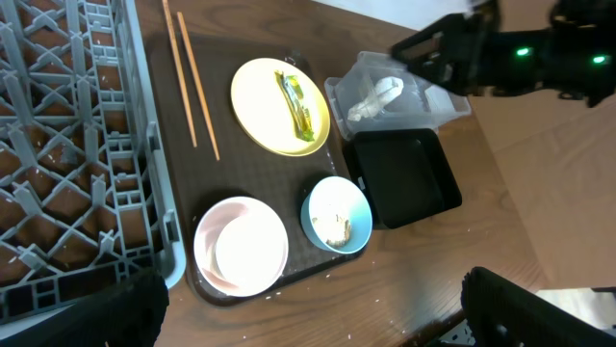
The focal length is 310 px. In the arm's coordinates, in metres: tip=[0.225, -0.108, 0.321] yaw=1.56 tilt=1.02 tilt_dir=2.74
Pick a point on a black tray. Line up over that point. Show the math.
Black tray: pixel (257, 173)
Where the gripper would land: (150, 310)
Error right in the image ~ 0.107 m
Error up in the image ~ 0.195 m
Image right, in the arm's axes = (cos(yaw), sin(yaw)) = (cos(1.56), sin(1.56)) = (0.011, 1.000)
Image up, in the arm's axes = (-sin(yaw), cos(yaw)) = (-1.000, 0.011)
Move = error right * image right + error up * image up = 0.107 * (0.011, 1.000) + 0.195 * (-1.000, 0.011) = (-0.194, 0.109) m
Goal = tip + move = (0.225, -0.108) + (-0.194, 0.109) = (0.031, 0.001) m
Length of the move = sqrt((-0.194)**2 + 0.109**2) = 0.223 m
Lined up before moving (within 0.02 m)? 0.223 >= 0.02, so no
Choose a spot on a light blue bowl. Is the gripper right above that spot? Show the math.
Light blue bowl: pixel (337, 193)
Where the gripper would land: (150, 310)
Error right in the image ~ 0.241 m
Error up in the image ~ 0.187 m
Image right, in the arm's axes = (cos(yaw), sin(yaw)) = (cos(1.56), sin(1.56)) = (0.011, 1.000)
Image up, in the arm's axes = (-sin(yaw), cos(yaw)) = (-1.000, 0.011)
Move = error right * image right + error up * image up = 0.241 * (0.011, 1.000) + 0.187 * (-1.000, 0.011) = (-0.184, 0.243) m
Goal = tip + move = (0.225, -0.108) + (-0.184, 0.243) = (0.041, 0.135) m
Length of the move = sqrt((-0.184)**2 + 0.243**2) = 0.305 m
Lined up (within 0.02 m)? 0.305 >= 0.02, so no
